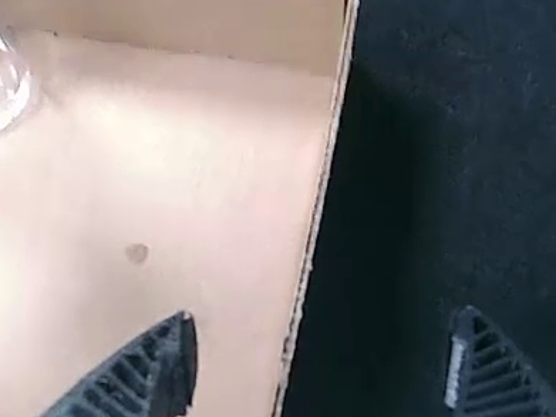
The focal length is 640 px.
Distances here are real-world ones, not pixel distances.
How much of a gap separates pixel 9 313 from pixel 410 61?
5.78 inches

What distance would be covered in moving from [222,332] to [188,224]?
3.6cm

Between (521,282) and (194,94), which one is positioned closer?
(521,282)

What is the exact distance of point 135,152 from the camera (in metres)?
0.210

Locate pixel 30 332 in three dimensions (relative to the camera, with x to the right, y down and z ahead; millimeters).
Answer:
(-75, 38, 192)

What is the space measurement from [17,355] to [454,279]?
130mm

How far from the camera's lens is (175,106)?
215 millimetres

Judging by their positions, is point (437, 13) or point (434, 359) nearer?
point (434, 359)

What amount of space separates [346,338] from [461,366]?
0.070 metres

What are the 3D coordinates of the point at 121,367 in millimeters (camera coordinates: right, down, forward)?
(-27, 28, 110)

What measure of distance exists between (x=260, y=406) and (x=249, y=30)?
4.39 inches

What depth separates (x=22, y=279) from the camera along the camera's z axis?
7.80 inches

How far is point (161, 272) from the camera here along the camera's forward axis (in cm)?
19.6

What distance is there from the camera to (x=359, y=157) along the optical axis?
7.75 inches

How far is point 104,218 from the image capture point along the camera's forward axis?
0.666ft

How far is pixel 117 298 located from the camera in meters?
0.194

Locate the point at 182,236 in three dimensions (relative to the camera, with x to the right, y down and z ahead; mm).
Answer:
(-30, 9, 199)

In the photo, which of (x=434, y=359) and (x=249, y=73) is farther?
(x=249, y=73)

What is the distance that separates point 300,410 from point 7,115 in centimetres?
13.6

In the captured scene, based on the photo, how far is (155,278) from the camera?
0.641ft

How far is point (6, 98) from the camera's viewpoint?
21.8 centimetres
